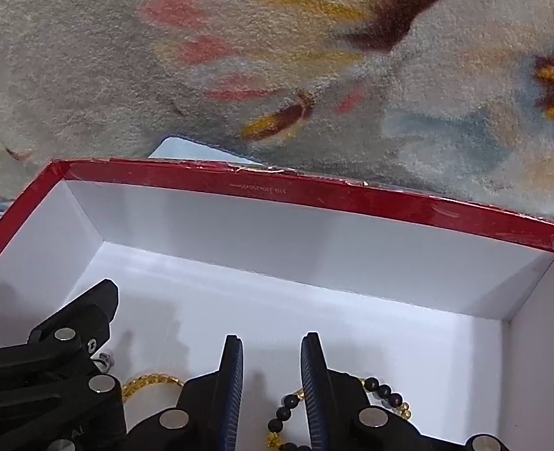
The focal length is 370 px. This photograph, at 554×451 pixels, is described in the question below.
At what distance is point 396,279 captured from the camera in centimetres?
20.5

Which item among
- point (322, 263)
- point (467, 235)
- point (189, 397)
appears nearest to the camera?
point (189, 397)

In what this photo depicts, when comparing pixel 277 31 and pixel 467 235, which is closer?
pixel 467 235

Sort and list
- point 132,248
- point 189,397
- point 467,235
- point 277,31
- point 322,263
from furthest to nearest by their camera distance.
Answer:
point 132,248
point 322,263
point 277,31
point 467,235
point 189,397

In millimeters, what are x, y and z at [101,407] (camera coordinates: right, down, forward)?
(-44, 45, 78)

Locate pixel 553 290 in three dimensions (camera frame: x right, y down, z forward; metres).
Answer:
(0.136, 0.029, 0.144)

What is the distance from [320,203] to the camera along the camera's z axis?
0.183m

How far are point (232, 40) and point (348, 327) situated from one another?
0.180 m

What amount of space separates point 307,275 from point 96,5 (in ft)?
0.713

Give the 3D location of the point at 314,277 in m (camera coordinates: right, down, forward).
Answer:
(0.024, 0.032, 0.230)

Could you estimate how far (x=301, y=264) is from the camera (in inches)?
8.86

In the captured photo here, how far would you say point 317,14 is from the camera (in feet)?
0.560

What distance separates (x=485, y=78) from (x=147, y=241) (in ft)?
0.822

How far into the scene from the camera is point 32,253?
224 mm

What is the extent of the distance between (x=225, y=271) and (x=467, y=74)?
19.9cm

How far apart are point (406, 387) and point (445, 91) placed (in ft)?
0.555

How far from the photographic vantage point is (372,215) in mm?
177

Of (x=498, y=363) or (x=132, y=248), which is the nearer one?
(x=498, y=363)

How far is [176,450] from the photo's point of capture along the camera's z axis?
0.067 m

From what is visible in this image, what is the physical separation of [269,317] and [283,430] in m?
0.073

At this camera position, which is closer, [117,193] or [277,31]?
[277,31]

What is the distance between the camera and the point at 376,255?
196 millimetres

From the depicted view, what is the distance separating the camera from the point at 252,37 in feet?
0.620
